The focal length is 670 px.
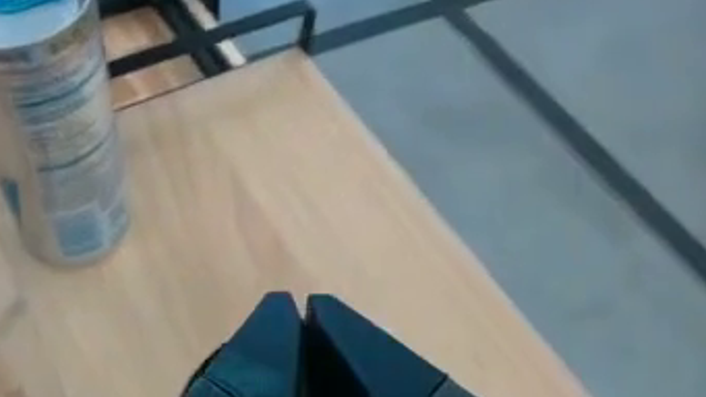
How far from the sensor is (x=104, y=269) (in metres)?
0.296

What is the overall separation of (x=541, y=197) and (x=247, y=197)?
143.9 cm

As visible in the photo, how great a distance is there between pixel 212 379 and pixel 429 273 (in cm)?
25.8

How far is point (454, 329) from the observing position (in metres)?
0.309

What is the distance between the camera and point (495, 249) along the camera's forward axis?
1.564 meters

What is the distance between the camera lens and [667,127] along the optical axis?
6.254ft

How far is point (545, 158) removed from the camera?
1770mm

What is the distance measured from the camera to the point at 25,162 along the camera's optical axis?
0.230 m

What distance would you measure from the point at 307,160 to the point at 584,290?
131.3cm

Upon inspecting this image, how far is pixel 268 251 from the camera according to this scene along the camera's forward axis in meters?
0.317

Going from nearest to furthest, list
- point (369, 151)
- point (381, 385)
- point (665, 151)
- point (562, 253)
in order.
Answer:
1. point (381, 385)
2. point (369, 151)
3. point (562, 253)
4. point (665, 151)

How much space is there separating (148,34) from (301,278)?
0.377 meters

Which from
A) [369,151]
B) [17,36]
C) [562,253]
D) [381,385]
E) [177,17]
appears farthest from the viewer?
[562,253]

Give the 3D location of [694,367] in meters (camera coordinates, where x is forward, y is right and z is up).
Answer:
(1.472, 0.686, -0.345)

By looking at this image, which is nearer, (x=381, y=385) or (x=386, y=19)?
(x=381, y=385)

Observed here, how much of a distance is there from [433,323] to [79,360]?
0.156 m

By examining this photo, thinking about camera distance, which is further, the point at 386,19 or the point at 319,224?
the point at 386,19

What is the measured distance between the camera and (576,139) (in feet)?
5.985

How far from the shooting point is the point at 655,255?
5.373 ft

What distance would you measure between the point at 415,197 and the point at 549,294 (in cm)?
124.3

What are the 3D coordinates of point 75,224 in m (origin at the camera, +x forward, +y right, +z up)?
(0.268, -0.116, -0.011)

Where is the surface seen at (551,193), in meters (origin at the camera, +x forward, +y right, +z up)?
(1.700, 0.467, 0.012)

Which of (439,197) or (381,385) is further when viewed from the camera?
(439,197)
